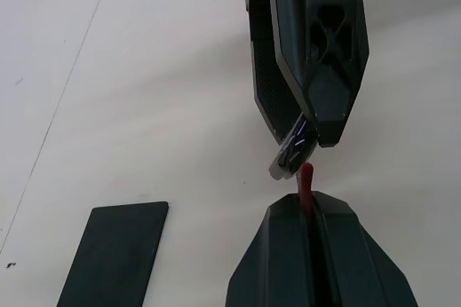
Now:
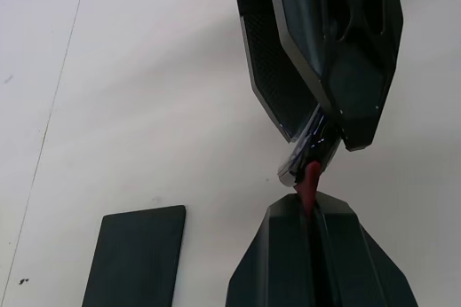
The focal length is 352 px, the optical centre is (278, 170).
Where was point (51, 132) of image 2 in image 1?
[52, 130]
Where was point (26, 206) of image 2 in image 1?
[21, 196]
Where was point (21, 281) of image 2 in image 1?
[9, 265]
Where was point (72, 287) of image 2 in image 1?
[55, 272]
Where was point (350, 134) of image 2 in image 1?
moved
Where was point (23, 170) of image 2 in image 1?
[22, 163]
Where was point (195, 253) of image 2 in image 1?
[173, 246]
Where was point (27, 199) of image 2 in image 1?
[22, 189]
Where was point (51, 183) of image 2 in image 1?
[48, 176]
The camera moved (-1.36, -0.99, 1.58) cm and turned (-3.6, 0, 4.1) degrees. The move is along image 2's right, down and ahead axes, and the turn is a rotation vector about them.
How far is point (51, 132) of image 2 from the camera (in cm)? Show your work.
Match in image 1: (52, 130)
Lens distortion: small
Corrected for the turn = (52, 130) rotated by (3.6, 0, -4.1) degrees = (47, 124)
Shift in y = 124 - 132 = -8 px, too small to triangulate
Depth ~ 32.2 cm
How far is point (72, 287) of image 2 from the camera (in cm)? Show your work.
Match in image 1: (55, 272)
Lens distortion: small
Corrected for the turn = (55, 272) rotated by (3.6, 0, -4.1) degrees = (66, 264)
Shift in y = 264 - 287 = -23 px
Pixels from centre = 264 - 170 = 94 px
Depth = (focal length * move down - pixels from centre * move ahead) / shift = (352 * (-0.99) - 94 * 1.58) / (-23) = (-348.48 - 148.52) / (-23) = -497 / (-23) = 21.6 cm
